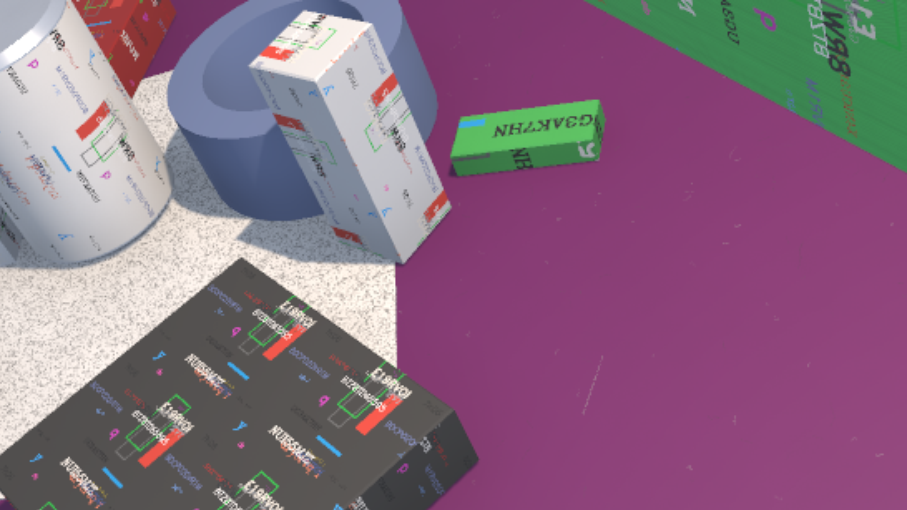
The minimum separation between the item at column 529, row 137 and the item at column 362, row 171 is 17 mm.
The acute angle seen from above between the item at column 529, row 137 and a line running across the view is 11°.
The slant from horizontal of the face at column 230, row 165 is 90°.
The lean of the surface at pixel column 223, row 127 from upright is 90°.
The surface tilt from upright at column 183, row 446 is 90°.
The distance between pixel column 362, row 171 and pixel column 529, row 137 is 81 mm.
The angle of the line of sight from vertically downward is 49°.
